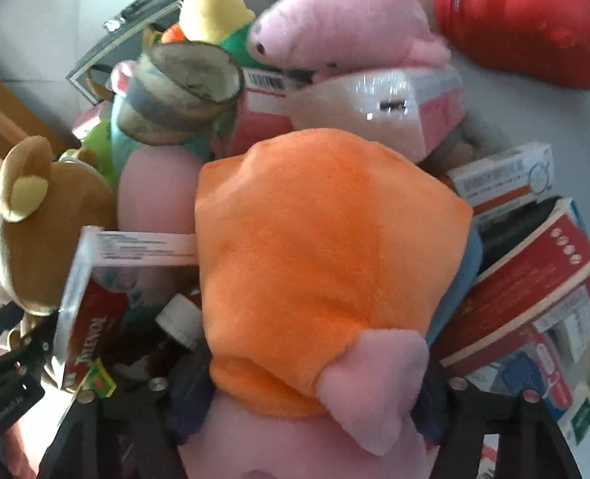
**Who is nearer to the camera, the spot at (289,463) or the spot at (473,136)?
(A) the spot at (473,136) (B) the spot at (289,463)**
(B)

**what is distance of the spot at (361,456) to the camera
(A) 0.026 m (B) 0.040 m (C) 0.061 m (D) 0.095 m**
(C)

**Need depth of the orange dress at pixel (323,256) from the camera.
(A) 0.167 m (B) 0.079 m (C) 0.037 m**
(B)

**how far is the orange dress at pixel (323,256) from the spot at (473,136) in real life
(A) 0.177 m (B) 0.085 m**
(A)

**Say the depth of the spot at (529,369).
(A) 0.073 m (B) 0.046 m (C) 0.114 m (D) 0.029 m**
(C)

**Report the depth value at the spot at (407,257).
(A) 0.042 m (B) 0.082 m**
(B)

